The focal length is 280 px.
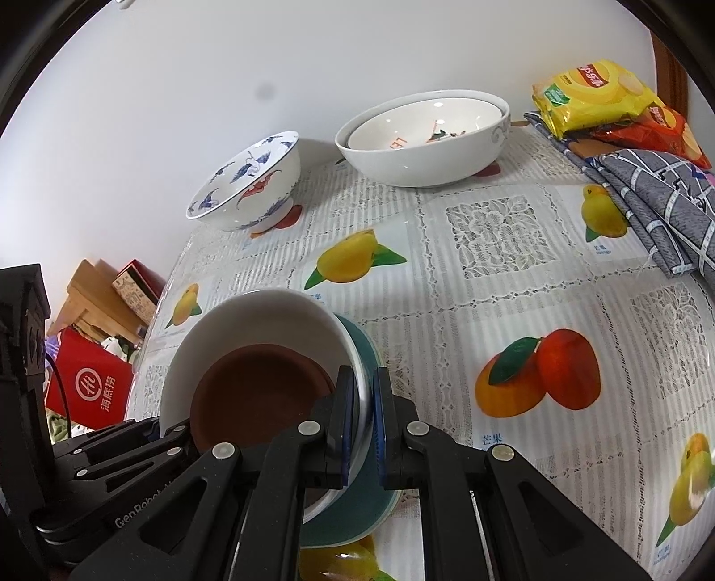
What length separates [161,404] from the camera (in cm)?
11.9

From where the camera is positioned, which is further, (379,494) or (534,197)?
(534,197)

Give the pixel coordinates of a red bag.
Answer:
[90, 385]

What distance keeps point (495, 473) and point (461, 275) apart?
6.22 inches

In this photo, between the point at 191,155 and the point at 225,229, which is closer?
the point at 225,229

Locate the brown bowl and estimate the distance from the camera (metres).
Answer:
[259, 389], 0.127 metres

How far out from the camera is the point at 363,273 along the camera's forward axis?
0.743 ft

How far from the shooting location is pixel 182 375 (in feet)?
0.44

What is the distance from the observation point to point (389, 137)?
0.31 m

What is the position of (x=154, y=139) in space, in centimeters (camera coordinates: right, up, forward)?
(-37.5, 29.7, 31.9)

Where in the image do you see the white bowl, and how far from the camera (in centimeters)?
[268, 313], 14.5 centimeters

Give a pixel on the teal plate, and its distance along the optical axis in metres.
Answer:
(367,505), 0.100 metres

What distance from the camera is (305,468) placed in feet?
0.21

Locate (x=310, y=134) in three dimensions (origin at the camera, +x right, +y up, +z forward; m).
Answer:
(-0.080, 0.257, 0.355)

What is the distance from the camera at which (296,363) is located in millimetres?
127

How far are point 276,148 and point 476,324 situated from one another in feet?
1.19

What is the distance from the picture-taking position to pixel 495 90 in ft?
0.90

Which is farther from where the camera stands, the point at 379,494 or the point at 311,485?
the point at 379,494

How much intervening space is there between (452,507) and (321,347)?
0.350 ft

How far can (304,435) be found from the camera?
0.07 m
